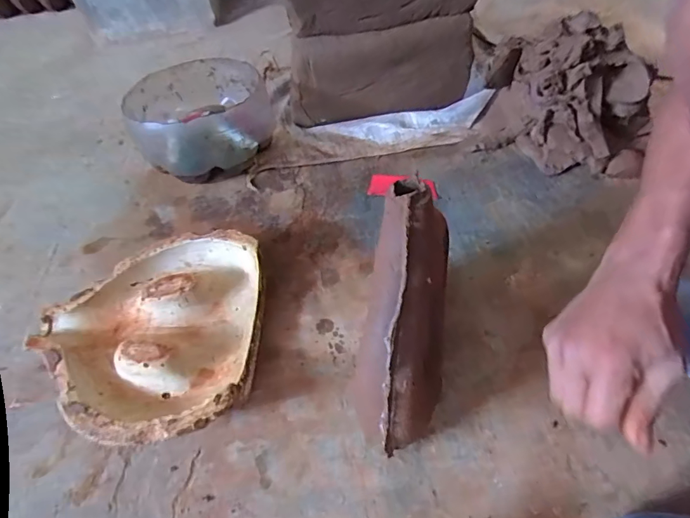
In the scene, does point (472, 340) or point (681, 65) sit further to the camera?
point (472, 340)

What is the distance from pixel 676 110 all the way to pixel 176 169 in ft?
2.18

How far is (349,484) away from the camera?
1.442 feet

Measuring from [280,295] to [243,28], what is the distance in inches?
36.19

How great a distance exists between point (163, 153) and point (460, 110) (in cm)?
52.5

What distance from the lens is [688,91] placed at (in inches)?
9.81

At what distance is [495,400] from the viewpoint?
484 mm

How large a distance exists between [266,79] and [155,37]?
1.572 feet

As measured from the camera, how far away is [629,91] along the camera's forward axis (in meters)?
0.65

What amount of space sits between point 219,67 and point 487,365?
0.73m

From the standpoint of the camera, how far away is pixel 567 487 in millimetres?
420

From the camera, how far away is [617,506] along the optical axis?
0.41 m

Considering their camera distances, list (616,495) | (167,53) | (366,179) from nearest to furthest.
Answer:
(616,495), (366,179), (167,53)

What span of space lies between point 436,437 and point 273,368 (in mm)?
203

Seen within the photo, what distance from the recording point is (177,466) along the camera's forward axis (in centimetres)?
46.6

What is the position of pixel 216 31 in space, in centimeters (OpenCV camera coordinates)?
(-35.9, -63.6, 123.5)

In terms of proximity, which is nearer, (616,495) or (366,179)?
(616,495)

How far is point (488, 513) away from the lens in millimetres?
413

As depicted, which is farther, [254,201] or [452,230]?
[254,201]

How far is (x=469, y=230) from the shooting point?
65.0 cm

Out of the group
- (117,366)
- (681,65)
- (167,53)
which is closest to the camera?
(681,65)

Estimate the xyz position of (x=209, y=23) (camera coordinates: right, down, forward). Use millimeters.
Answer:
(-378, -657, 1231)

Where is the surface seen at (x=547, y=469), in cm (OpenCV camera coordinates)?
(19.8, 20.5, 43.1)
